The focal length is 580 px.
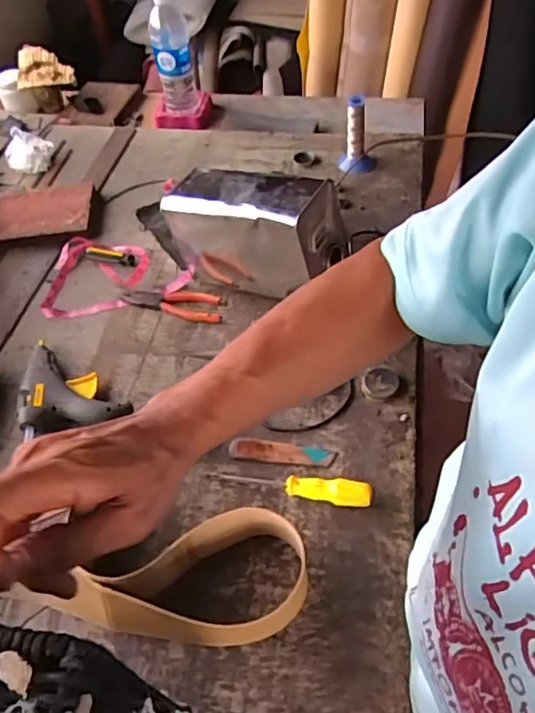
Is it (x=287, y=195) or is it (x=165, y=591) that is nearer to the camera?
(x=165, y=591)

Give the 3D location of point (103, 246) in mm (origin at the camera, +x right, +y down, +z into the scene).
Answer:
(-285, -191, 1010)

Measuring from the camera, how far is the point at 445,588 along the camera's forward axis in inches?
14.62

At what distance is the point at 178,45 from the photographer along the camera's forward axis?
124.0 cm

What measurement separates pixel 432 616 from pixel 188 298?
65.5cm

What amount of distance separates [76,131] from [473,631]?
1287 millimetres

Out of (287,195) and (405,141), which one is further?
(405,141)

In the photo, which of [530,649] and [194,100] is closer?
[530,649]

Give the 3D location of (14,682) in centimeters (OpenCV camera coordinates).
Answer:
(-9.0, 11.6, 20.9)

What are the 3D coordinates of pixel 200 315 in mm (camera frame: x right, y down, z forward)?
(-105, -66, 916)

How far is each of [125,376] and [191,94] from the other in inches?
30.48

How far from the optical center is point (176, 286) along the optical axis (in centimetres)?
95.4

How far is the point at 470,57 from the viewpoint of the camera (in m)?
1.565

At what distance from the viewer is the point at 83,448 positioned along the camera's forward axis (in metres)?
0.280

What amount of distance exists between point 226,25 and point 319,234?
1671 mm

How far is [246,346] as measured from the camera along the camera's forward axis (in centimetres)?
37.7

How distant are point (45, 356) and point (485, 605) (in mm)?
696

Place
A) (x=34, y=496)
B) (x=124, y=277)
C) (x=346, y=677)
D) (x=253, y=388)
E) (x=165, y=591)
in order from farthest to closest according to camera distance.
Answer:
(x=124, y=277), (x=165, y=591), (x=346, y=677), (x=253, y=388), (x=34, y=496)

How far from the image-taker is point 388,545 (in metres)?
0.650

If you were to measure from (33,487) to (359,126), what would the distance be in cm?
98.5

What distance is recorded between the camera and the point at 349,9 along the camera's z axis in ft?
5.534

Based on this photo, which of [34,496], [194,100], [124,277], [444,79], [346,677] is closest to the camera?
[34,496]

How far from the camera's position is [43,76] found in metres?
1.332
